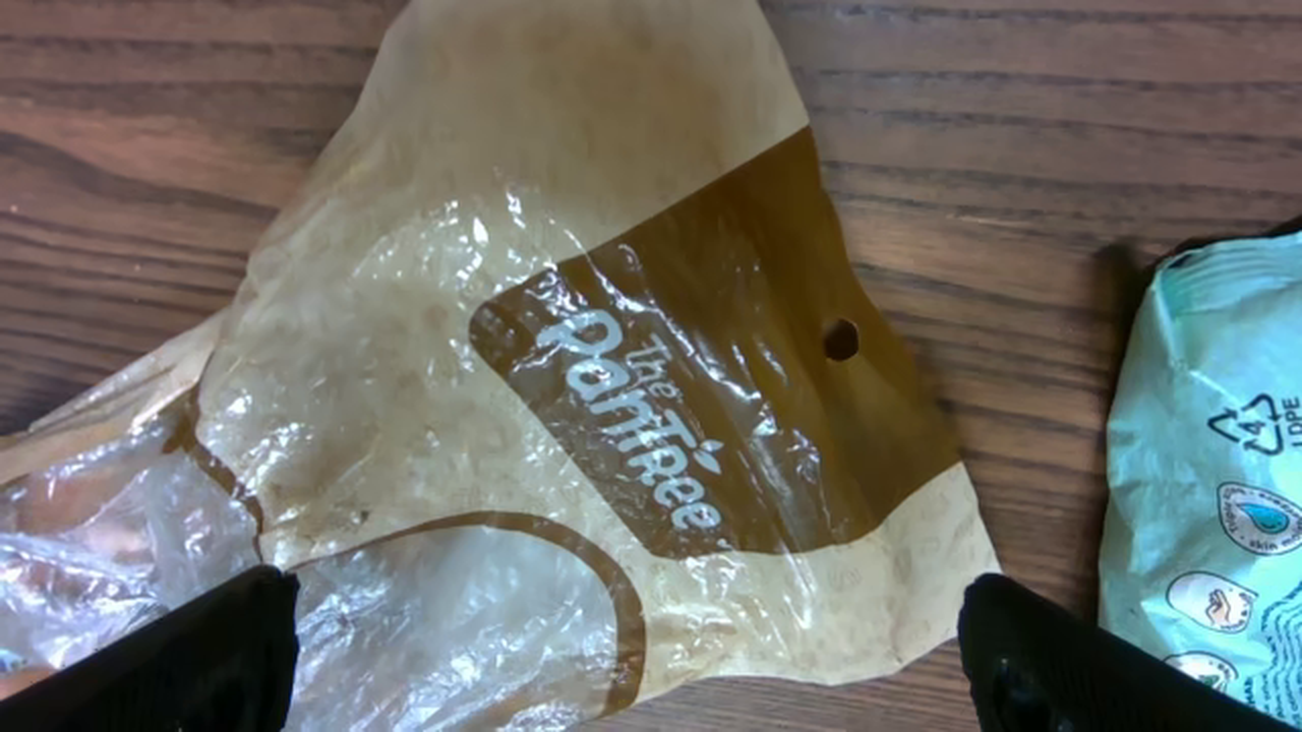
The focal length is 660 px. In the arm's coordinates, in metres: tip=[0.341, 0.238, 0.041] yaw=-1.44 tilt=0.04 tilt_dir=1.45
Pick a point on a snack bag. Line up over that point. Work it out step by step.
Snack bag: at (609, 407)
Going straight down, the gripper lands at: (650, 501)
Error right in the picture: about -0.006 m
Error up in the picture: about 0.020 m
Picture right, in the arm's axes = (cos(yaw), sin(yaw)) = (cos(-1.44), sin(-1.44)) = (0.130, -0.991)
Picture up, in the arm's axes = (-sin(yaw), cos(yaw)) = (0.991, 0.130)
Move = error right * picture right + error up * picture up = -0.006 * (0.130, -0.991) + 0.020 * (0.991, 0.130) = (0.019, 0.009) m
Target = tip + move = (0.341, 0.238) + (0.019, 0.009) = (0.360, 0.247) m
Length of the move = sqrt(0.019^2 + 0.009^2) = 0.021 m
Lined up before moving (within 0.02 m)? 0.021 >= 0.02, so no
